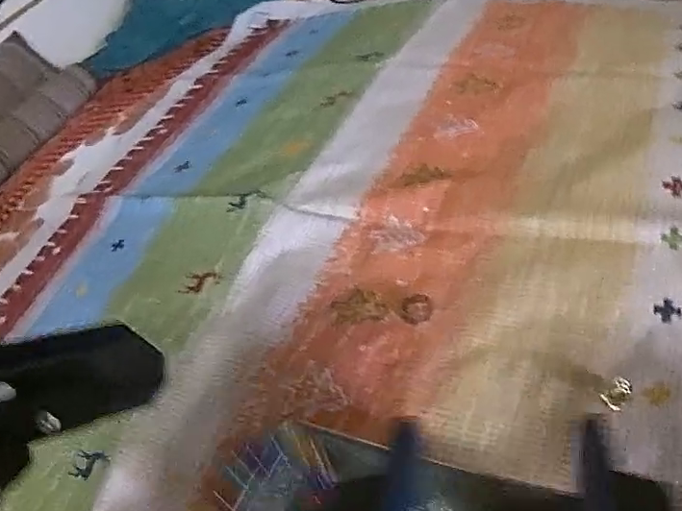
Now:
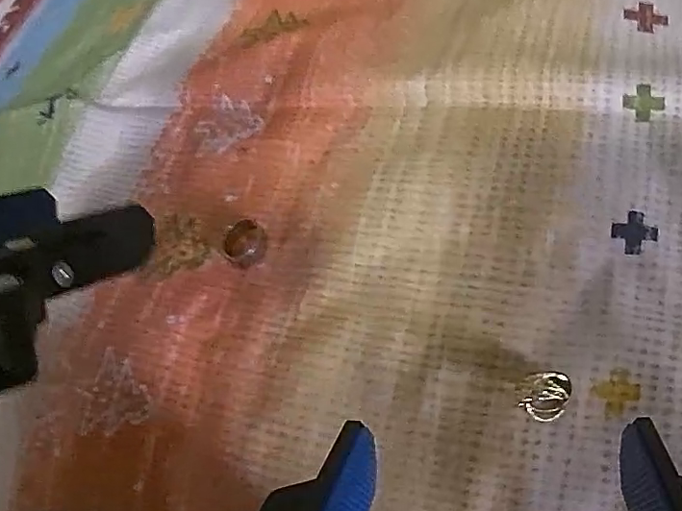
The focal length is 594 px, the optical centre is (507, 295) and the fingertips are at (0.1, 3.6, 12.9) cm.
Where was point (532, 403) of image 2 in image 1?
[606, 400]
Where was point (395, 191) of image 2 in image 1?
[521, 285]
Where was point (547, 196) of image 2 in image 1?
[615, 290]
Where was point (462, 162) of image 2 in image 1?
[563, 270]
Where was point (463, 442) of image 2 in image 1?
[564, 421]
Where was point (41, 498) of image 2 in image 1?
[239, 453]
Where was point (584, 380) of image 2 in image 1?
[637, 387]
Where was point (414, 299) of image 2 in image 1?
[534, 344]
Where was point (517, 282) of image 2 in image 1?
[596, 337]
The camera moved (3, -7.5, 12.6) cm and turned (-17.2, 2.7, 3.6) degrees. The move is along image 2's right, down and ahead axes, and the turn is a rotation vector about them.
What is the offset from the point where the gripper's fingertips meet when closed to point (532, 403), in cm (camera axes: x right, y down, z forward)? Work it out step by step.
Match in image 1: (606, 400)
Lens distortion: small
Without the rotation = (606, 400) rotated by (17.2, -2.7, -3.6) degrees = (577, 215)
Parallax in y = 215 − 403 = -188 px
Pixels from centre = 215 − 295 = -80 px
Depth = (focal length × move down − pixels from centre × move ahead) / parallax = (594 × (-7.5) − (-80) × 12.6) / (-188) = (-4455 − (-1008)) / (-188) = -3447 / (-188) = 18.3 cm
Right of the camera = (x − centre x) × depth / focal length = (532 − 507) × 18.3 / 594 = 0.8 cm
Down from the camera = (y − centre y) × depth / focal length = (403 − 295) × 18.3 / 594 = 3.3 cm
Offset = (right, down, depth) − fingertips = (0.8, 3.3, 18.3) − (0.1, 3.6, 12.9) = (0.7, -0.3, 5.4) cm
If I closed now, would that point be between the fingertips? no
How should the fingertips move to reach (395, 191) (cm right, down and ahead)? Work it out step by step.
Match in image 1: (521, 285)
Lens distortion: small
Without the rotation = (521, 285) rotated by (17.2, -2.7, -3.6) degrees = (486, 100)
Parallax in x = 486 − 395 = 91 px
Pixels from centre = 486 − 507 = -21 px
Depth = (focal length × move right − pixels from centre × move ahead) / parallax = (594 × 3 − (-21) × 12.6) / 91 = (1782 − (-264.6)) / 91 = 2046.6 / 91 = 22.5 cm
Right of the camera = (x − centre x) × depth / focal length = (395 − 507) × 22.5 / 594 = -4.2 cm
Down from the camera = (y − centre y) × depth / focal length = (191 − 295) × 22.5 / 594 = -3.9 cm
Offset = (right, down, depth) − fingertips = (-4.2, -3.9, 22.5) − (0.1, 3.6, 12.9) = (-4.3, -7.5, 9.6) cm
If I closed now, would that point be between the fingertips? no
